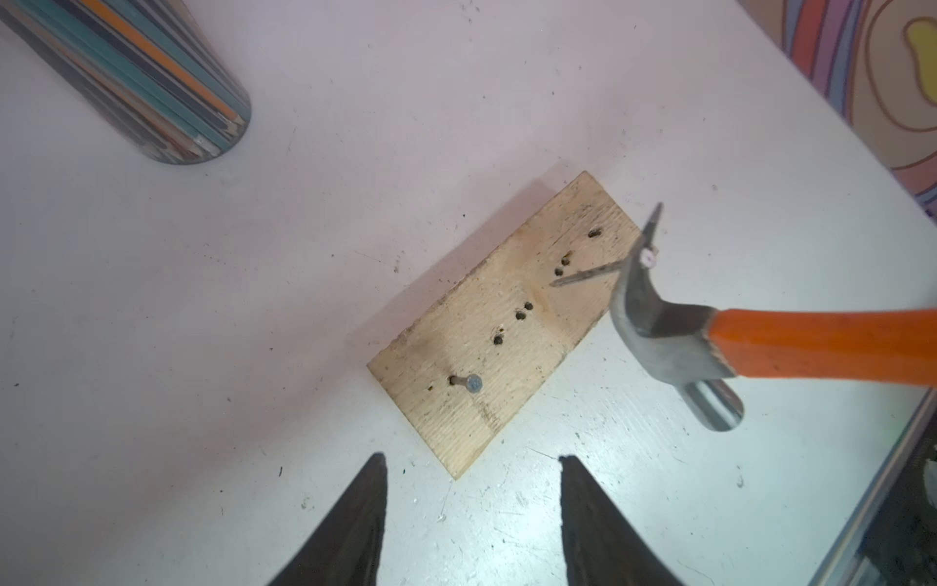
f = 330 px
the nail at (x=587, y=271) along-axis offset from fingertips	14 cm
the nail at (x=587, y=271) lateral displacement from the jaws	right by 8 cm
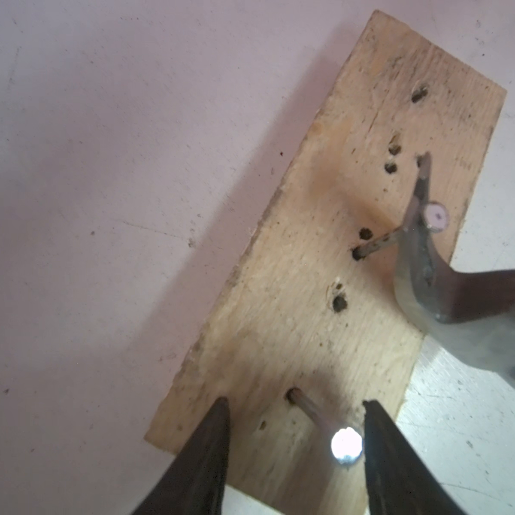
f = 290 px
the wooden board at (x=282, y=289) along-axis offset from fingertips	3 cm
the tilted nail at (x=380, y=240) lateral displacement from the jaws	right by 3 cm
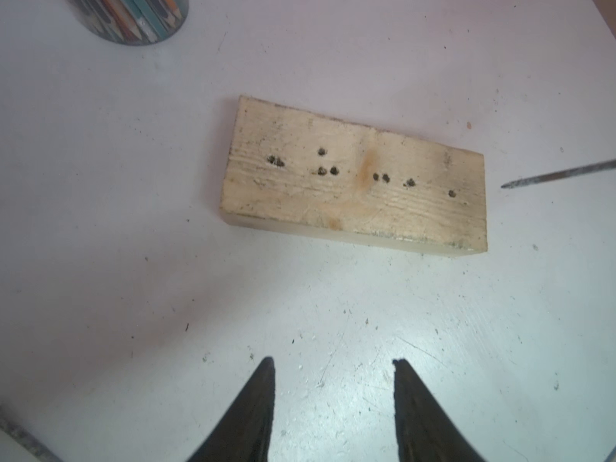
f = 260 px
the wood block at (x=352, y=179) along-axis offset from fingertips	12 cm
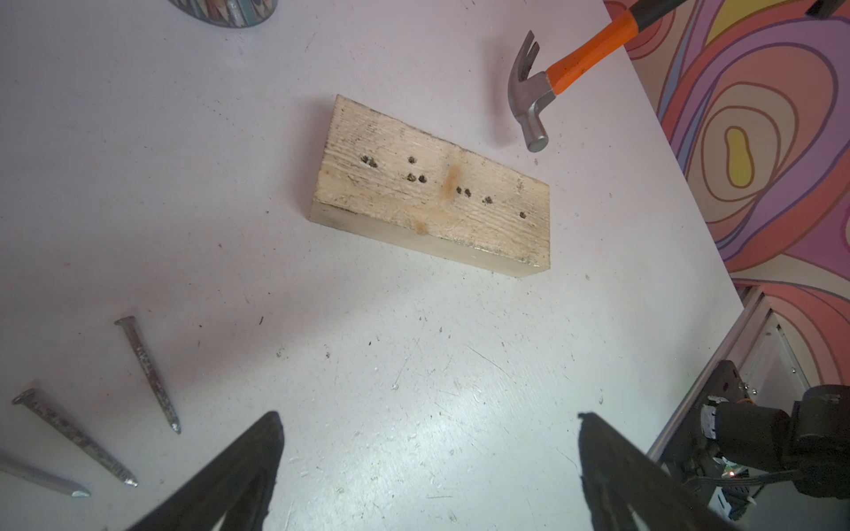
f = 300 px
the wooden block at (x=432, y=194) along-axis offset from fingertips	16 cm
